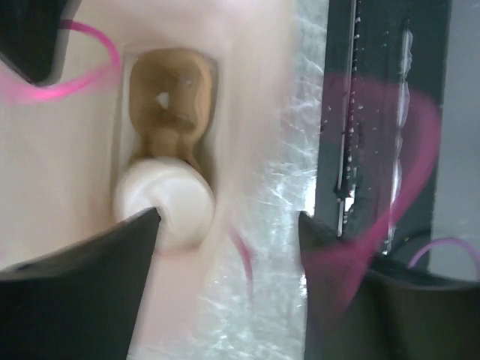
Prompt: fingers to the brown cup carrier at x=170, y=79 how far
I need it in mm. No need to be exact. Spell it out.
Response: two hundred ninety-one millimetres

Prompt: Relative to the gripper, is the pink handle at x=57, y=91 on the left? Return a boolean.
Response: true

